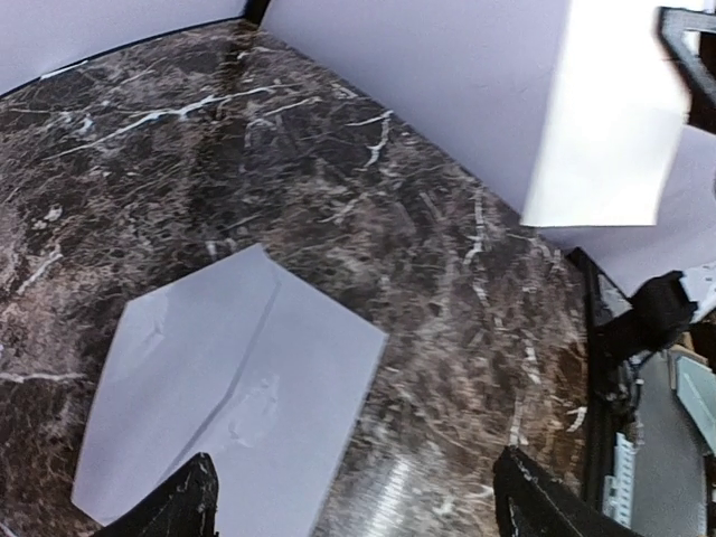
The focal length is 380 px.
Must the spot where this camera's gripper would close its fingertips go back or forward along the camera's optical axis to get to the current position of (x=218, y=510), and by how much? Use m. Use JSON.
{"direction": "forward", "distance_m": 0.087}

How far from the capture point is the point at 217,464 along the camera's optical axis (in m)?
0.194

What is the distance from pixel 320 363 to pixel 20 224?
9.63 inches

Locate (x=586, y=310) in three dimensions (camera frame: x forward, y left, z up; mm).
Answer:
(502, -359, -61)

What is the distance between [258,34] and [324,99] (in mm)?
182

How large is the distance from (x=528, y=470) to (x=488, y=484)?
24.3 cm

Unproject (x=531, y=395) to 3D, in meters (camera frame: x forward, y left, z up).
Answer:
(0.348, -0.187, -0.128)

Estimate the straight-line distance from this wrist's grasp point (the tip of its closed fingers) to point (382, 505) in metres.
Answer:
0.169

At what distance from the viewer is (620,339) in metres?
0.421

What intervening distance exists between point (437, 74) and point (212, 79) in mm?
343

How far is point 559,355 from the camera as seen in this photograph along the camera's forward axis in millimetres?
408

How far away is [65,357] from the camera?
0.183 metres

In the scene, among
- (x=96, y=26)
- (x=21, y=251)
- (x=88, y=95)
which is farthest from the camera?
(x=96, y=26)

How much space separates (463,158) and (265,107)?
0.343 metres

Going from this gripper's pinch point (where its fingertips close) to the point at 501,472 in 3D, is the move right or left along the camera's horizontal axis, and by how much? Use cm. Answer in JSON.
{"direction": "right", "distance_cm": 3.8}

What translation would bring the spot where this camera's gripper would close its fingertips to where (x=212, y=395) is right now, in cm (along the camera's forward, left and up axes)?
(12.5, 8.6, -2.3)

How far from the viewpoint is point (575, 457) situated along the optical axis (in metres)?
0.328

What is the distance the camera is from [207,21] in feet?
1.609

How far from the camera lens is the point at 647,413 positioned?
0.446 meters

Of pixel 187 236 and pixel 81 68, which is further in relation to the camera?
pixel 81 68

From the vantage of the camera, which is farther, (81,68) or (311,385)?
(81,68)

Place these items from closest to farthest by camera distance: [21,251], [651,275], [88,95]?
[21,251] → [88,95] → [651,275]

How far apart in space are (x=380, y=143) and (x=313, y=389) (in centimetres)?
33.2

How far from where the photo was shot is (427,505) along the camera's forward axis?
23.7 cm

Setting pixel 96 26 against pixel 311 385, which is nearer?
pixel 311 385

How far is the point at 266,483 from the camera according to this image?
20.1cm

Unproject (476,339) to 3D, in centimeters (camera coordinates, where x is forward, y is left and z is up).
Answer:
(35.3, -12.2, -6.7)
